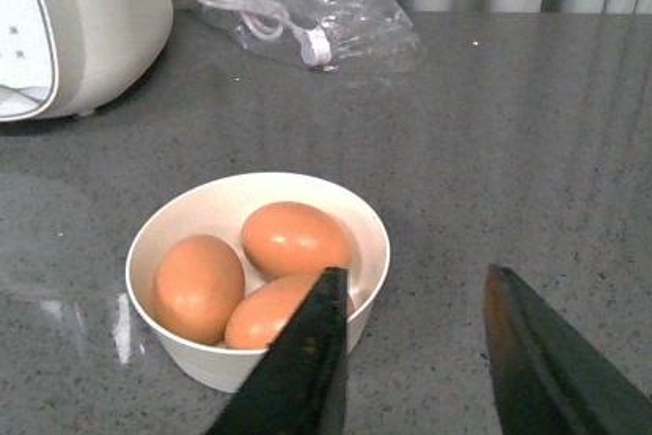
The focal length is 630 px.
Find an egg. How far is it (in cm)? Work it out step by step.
Location: (286, 237)
Endpoints: (242, 242), (346, 234)
Size in pixels = √((346 − 242)² + (242 − 234)²) = 104 px
True size ≈ 5.2 cm
Depth = focal length × true size ÷ size in pixels = 630 × 5.2 ÷ 104 = 31.5 cm
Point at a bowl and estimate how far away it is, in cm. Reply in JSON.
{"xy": [217, 206], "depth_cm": 32.7}
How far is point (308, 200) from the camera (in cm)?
33.1
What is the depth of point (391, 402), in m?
0.27
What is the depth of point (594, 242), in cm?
36.5
